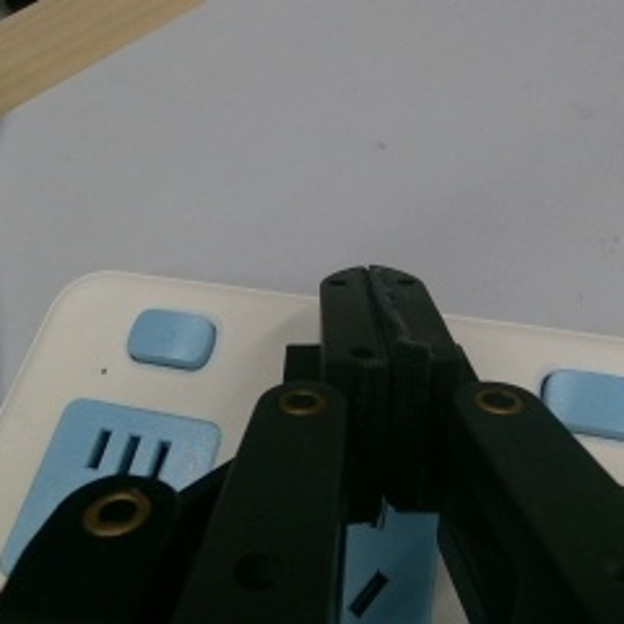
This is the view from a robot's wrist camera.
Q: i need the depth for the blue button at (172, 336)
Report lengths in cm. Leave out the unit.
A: 11.8
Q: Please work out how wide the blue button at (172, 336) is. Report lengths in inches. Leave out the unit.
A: 0.4
